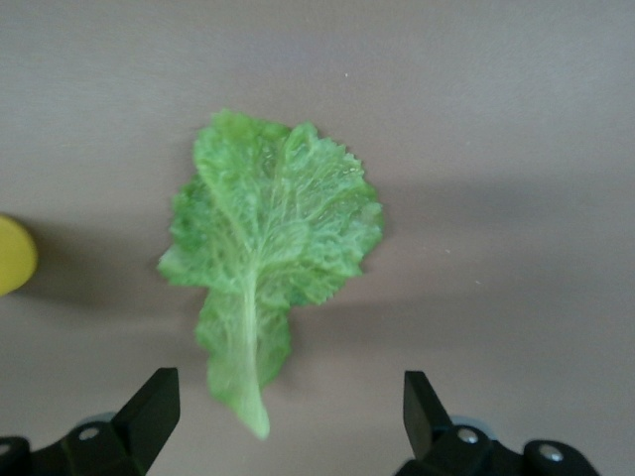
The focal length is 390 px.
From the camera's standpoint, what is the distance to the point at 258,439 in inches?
10.20

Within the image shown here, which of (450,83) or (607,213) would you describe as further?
(607,213)

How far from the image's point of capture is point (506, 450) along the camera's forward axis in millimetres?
105

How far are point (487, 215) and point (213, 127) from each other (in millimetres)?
164

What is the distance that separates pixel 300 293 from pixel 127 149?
0.126 metres

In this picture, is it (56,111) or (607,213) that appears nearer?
(56,111)

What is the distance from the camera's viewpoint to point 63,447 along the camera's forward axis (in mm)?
100

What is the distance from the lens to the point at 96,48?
0.198 meters

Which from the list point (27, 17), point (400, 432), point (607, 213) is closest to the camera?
point (27, 17)

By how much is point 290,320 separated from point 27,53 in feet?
0.666

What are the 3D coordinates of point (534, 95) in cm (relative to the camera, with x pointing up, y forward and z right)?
(8.1, 21.4, 12.0)

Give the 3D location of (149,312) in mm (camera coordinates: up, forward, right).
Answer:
(-45, 234, -105)

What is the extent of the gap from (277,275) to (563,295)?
183 millimetres

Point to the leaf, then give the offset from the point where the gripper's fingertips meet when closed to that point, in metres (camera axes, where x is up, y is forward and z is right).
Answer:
[268,298], offset (0.026, 0.054, -0.018)

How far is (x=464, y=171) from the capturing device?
222mm

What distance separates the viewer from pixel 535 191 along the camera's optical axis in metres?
0.227

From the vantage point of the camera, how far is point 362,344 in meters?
0.245

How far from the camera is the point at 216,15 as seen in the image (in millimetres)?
197
